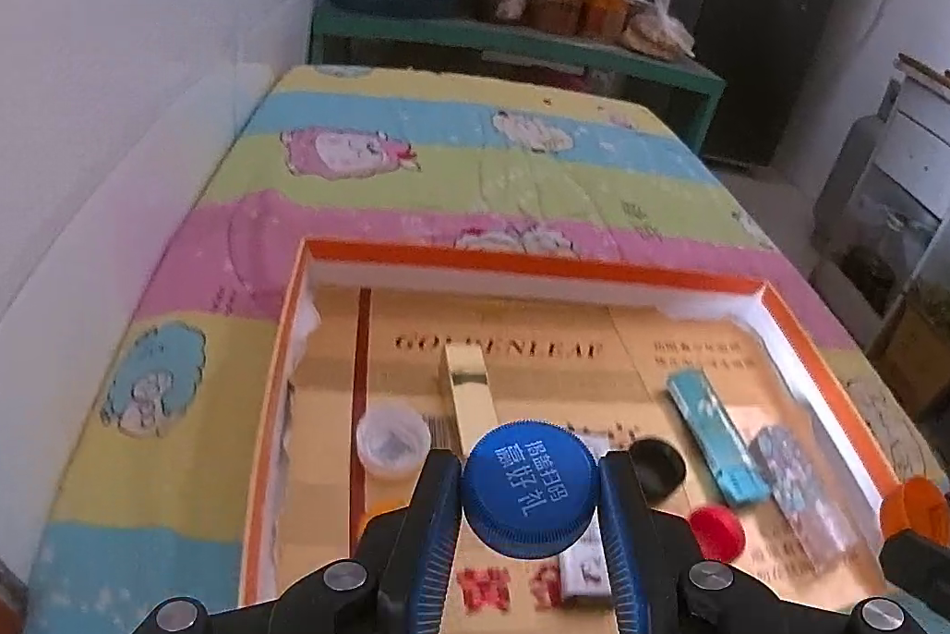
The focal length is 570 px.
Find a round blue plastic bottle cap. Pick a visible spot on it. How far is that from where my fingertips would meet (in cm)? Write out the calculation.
Where the fingertips would meet: pixel (532, 469), depth ≈ 13.1 cm
Round blue plastic bottle cap: pixel (531, 480), depth ≈ 11.8 cm
Ahead = object depth - fingertip depth = 11.8 - 13.1 = -1.3 cm
Right of the fingertips ≈ 0.0 cm
Down from the fingertips ≈ -0.1 cm
Distance = sqrt(ahead^2 + right^2 + down^2) = sqrt((-1.3)^2 + 0.0^2 + (-0.1)^2) = 1.3 cm
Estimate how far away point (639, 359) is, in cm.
32.3
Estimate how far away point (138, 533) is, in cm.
17.2
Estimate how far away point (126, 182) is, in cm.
24.3
